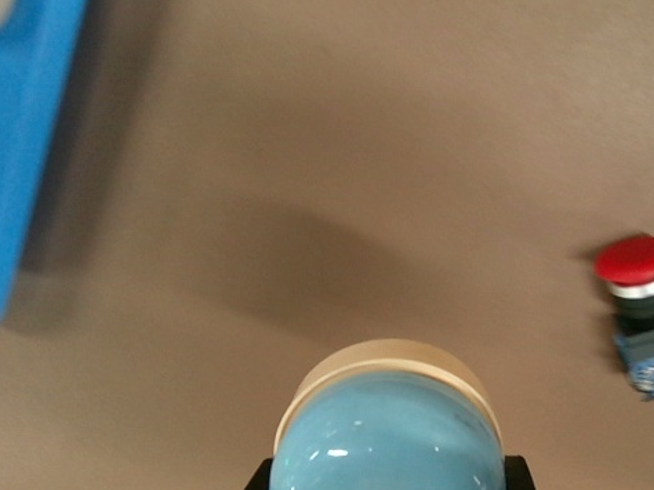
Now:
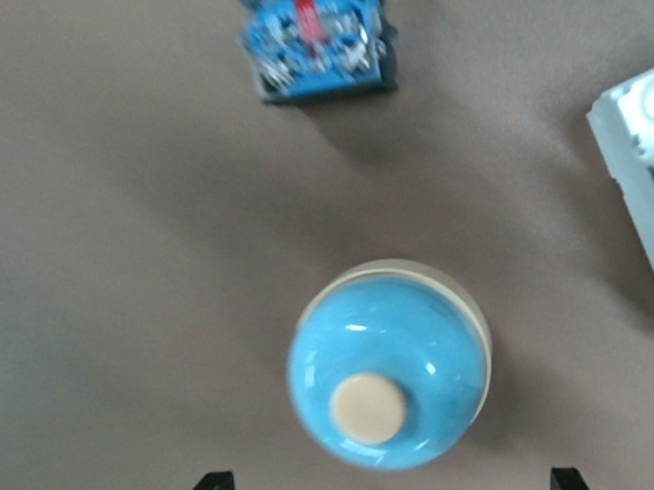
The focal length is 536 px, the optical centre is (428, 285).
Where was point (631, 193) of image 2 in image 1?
out of view
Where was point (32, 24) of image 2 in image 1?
[467, 357]
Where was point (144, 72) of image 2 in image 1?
[534, 370]
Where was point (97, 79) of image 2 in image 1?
[506, 377]
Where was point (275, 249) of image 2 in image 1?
[615, 440]
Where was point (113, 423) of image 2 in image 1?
out of view
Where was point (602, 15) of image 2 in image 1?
out of view
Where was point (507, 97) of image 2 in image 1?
out of view
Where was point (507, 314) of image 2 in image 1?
out of view
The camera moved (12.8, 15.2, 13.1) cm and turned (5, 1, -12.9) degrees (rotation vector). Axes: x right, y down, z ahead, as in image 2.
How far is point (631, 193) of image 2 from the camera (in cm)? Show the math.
Match in image 1: out of view, so can't triangulate
Depth ≈ 13.8 cm
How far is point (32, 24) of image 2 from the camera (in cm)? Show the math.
Match in image 1: (467, 357)
Lens distortion: small
Corrected for the turn = (467, 357) rotated by (-5, -1, 12.9) degrees = (436, 411)
Shift in x = 436 - 32 = 404 px
Pixels from centre = 436 - 428 = 8 px
Depth = (focal length * move right - pixels from centre * move ahead) / shift = (536 * 12.8 - 8 * 13.1) / 404 = (6860.8 - 104.8) / 404 = 6756 / 404 = 16.7 cm
